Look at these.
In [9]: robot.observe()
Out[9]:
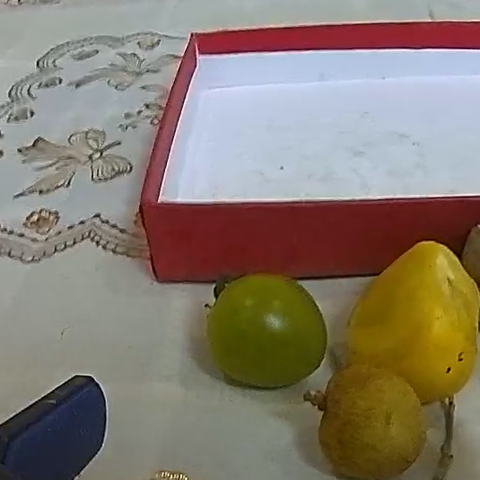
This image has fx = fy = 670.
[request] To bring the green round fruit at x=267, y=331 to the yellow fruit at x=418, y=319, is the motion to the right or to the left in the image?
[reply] right
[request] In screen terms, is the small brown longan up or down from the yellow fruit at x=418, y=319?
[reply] down
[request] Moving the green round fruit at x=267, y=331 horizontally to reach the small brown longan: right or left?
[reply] right
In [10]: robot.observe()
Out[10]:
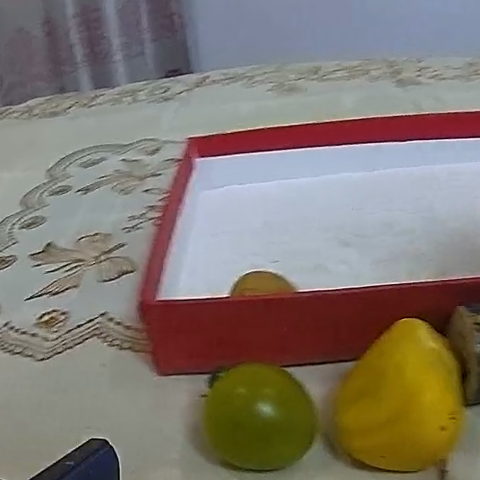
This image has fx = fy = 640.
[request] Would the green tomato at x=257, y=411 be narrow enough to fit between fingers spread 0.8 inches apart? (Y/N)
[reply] N
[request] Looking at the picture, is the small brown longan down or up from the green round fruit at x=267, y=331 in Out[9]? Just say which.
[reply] down
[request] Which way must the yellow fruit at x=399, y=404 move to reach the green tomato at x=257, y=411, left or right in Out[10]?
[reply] left
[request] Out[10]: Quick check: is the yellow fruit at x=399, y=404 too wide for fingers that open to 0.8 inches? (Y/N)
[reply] Y
